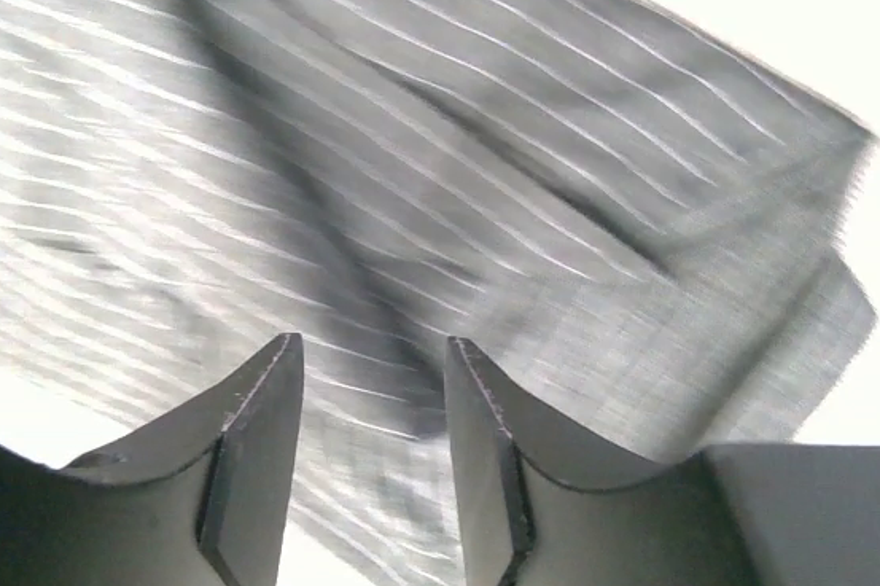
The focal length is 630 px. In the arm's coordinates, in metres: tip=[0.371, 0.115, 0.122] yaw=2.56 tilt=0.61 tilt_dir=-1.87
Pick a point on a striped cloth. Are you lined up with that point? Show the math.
Striped cloth: pixel (186, 125)
Going straight down, the gripper lands at: (420, 251)
Offset right in the picture ~ -0.089 m
Offset up in the picture ~ 0.046 m
Picture right, in the arm's axes = (cos(yaw), sin(yaw)) = (cos(2.56), sin(2.56)) = (-0.836, 0.549)
Picture up, in the arm's axes = (-sin(yaw), cos(yaw)) = (-0.549, -0.836)
Move = offset right * picture right + offset up * picture up = -0.089 * (-0.836, 0.549) + 0.046 * (-0.549, -0.836) = (0.049, -0.087) m
Goal = tip + move = (0.371, 0.115) + (0.049, -0.087) = (0.420, 0.028) m
Distance to move = sqrt(0.049**2 + (-0.087)**2) = 0.100 m
Lined up (within 0.02 m)? 0.100 >= 0.02, so no
